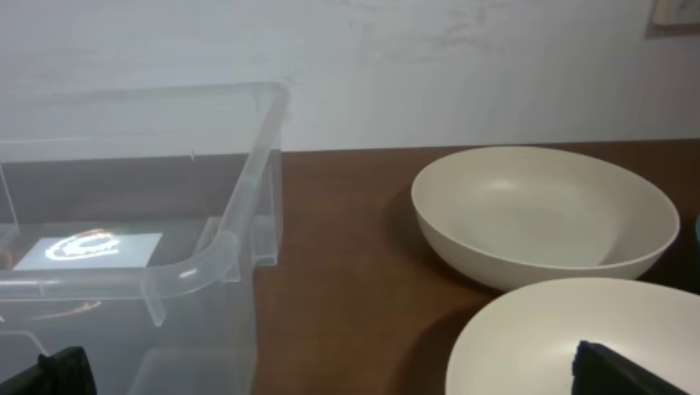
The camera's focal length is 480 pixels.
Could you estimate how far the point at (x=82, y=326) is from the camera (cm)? 20.8 cm
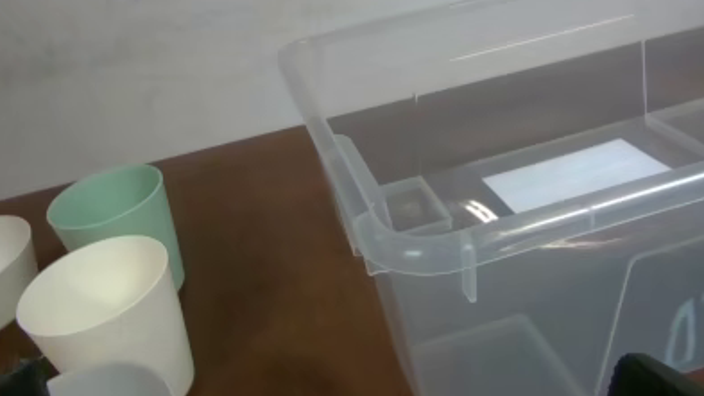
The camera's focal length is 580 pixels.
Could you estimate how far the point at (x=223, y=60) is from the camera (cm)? 57.5 cm
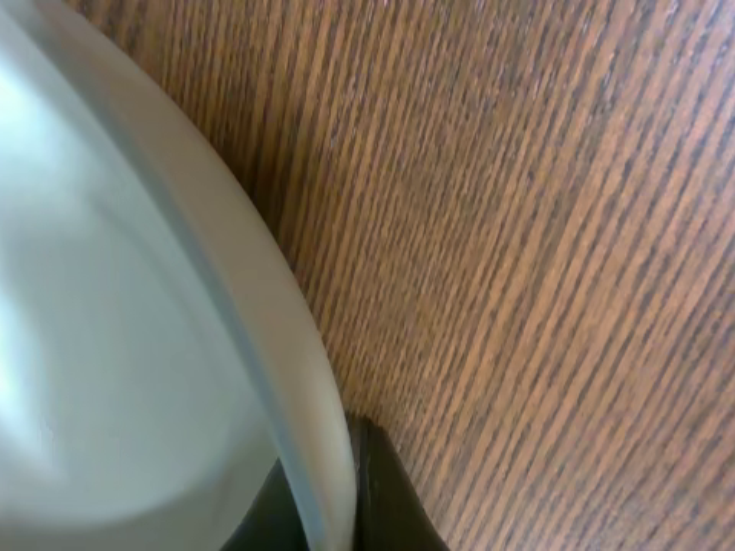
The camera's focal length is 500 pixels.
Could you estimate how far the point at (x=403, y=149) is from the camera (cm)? 8.5 cm
